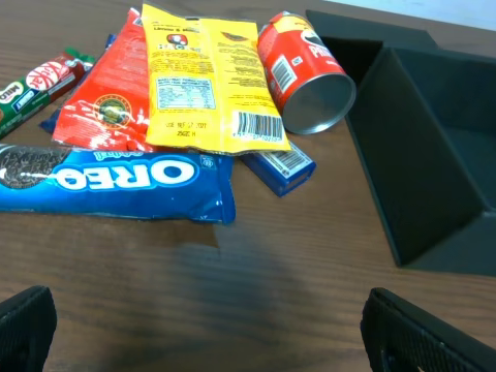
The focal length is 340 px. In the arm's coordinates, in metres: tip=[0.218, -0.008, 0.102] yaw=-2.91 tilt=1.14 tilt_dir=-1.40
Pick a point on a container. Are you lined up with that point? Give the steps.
Container: at (452, 155)
Going straight down, the gripper lands: below the image
Offset right in the image ~ 0.163 m
Offset up in the image ~ 0.117 m
Image right, in the arm's axes = (cos(yaw), sin(yaw)) = (cos(-2.91), sin(-2.91)) = (-0.973, -0.230)
Image up, in the arm's axes = (-sin(yaw), cos(yaw)) = (0.230, -0.973)
Move = offset right * image right + offset up * image up = 0.163 * (-0.973, -0.230) + 0.117 * (0.230, -0.973) = (-0.132, -0.151) m
Target = tip + move = (0.218, -0.008) + (-0.132, -0.151) = (0.086, -0.159) m
Distance to move = sqrt((-0.132)**2 + (-0.151)**2) = 0.201 m
Lined up (within 0.02 m)? 0.201 >= 0.02, so no
